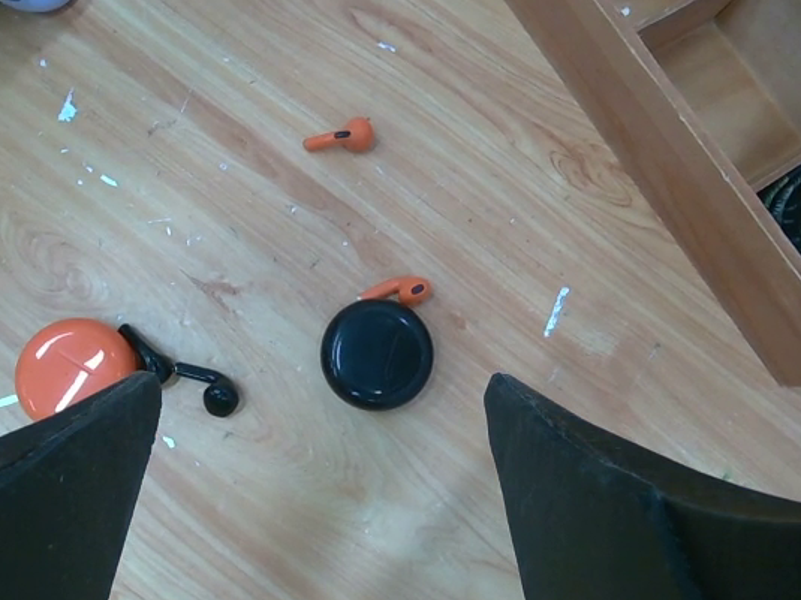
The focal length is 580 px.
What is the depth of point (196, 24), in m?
0.291
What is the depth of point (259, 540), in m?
0.251
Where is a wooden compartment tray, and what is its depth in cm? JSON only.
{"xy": [695, 59], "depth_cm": 29.7}
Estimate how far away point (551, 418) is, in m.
0.111
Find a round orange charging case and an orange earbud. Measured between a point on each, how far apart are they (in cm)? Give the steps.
Round orange charging case: pixel (75, 358), depth ≈ 24.0 cm
Orange earbud: pixel (355, 136), depth ≈ 27.2 cm
Gap across the image ≈ 15.4 cm
Depth gap = 27.2 − 24.0 = 3.2 cm
Straight-line distance = √(gap across the image² + depth gap²) = √(15.4² + 3.2²) = 15.7 cm
